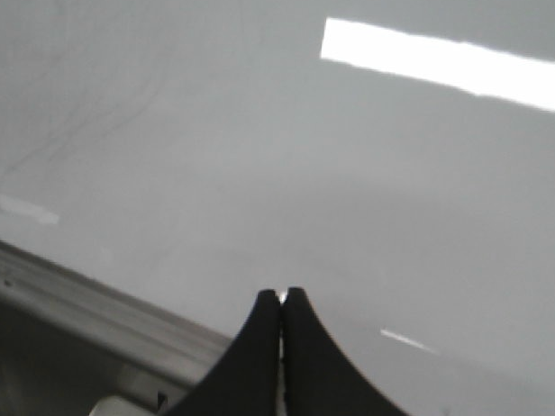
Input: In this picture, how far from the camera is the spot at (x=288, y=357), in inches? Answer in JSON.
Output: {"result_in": 3.3}
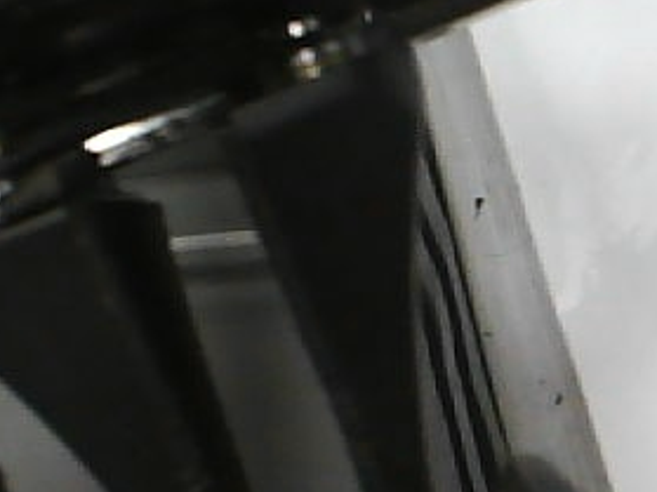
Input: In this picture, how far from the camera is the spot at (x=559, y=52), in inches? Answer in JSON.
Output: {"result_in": 12.7}
